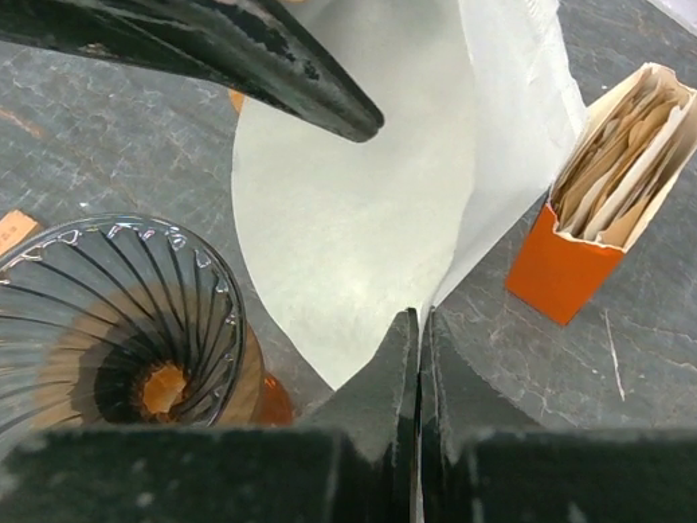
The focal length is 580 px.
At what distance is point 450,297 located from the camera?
0.433m

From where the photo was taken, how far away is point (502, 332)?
41.8 centimetres

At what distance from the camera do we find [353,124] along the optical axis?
0.105 metres

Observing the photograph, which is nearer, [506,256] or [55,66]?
[506,256]

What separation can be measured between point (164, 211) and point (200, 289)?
0.248 meters

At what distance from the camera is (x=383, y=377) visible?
9.8 centimetres

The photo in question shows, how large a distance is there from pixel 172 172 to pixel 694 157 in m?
0.443

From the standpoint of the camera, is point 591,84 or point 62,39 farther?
point 591,84

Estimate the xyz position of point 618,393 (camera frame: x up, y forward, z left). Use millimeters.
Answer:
(-95, 394, -194)

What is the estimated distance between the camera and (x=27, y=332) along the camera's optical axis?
251mm

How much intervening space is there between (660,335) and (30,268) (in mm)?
397

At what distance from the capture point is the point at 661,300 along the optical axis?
42.0 centimetres

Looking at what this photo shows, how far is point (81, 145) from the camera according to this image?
50.5cm

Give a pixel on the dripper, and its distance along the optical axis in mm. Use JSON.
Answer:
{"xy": [89, 336], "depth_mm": 270}

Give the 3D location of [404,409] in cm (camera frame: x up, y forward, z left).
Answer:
(-2.2, 8.6, -0.9)

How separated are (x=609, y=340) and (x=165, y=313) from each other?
309 millimetres

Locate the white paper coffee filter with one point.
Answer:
[371, 188]

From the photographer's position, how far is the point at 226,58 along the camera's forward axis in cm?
9.4

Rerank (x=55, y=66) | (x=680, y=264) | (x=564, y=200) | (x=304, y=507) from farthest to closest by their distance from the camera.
(x=55, y=66)
(x=680, y=264)
(x=564, y=200)
(x=304, y=507)
